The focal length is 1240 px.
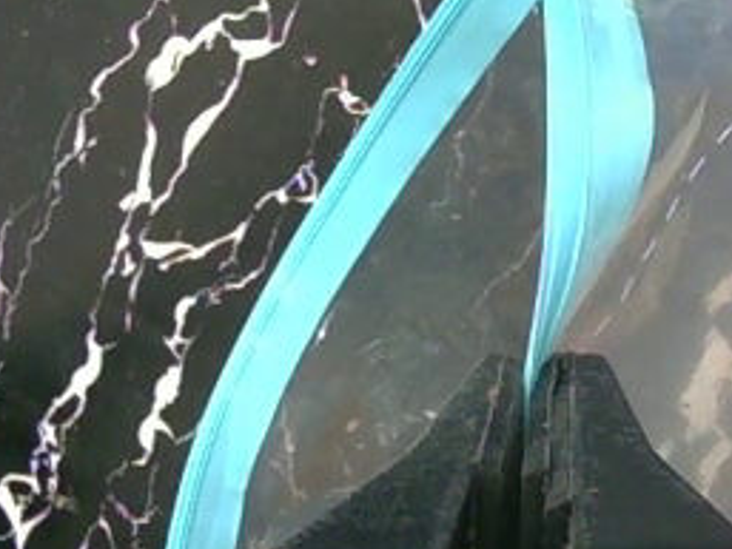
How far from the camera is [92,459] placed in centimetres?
43.9

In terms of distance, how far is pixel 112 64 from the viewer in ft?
1.484

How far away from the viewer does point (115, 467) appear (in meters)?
0.434

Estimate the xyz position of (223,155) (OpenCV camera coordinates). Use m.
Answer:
(-0.045, -0.040, 0.425)

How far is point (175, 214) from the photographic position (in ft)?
1.417

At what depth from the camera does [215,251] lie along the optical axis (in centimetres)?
42.3

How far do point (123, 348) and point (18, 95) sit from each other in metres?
0.105

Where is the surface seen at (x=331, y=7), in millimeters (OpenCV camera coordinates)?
(-10, -87, 409)

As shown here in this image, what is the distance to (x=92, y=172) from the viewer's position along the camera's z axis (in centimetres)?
45.2

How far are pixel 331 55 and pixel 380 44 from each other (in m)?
0.018

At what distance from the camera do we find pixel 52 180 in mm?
460

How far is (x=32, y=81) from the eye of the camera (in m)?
0.470

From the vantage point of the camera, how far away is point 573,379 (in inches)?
5.15

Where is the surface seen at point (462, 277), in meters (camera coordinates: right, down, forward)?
(0.031, 0.001, 0.382)
